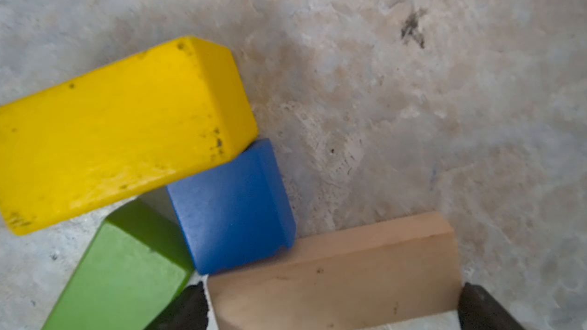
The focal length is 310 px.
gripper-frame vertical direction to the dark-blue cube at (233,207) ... up
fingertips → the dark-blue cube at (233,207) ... 4 centimetres
